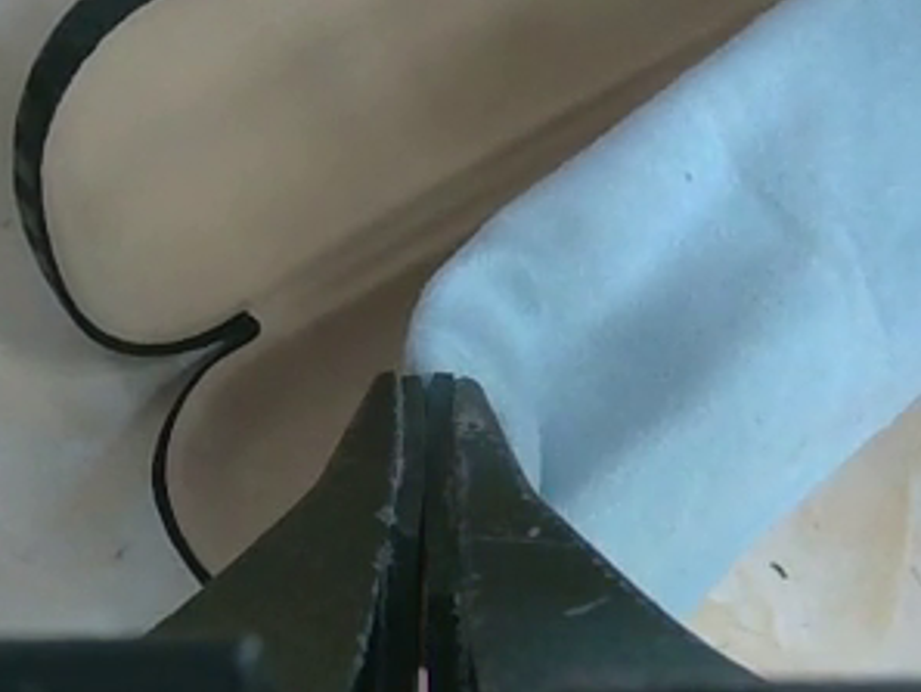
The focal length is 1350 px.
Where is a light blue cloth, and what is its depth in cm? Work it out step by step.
Pixel: (758, 268)
Edge pixels: (653, 99), (910, 402)
Size in the image = sqrt((910 - 653)**2 + (402 - 99)**2) = 397 px
Real size ~ 5.2 cm
Distance = focal length * real size / size in the image = 1350 * 5.2 / 397 = 17.7 cm
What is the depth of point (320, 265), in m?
0.195
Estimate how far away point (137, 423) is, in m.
0.188
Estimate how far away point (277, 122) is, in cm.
17.6
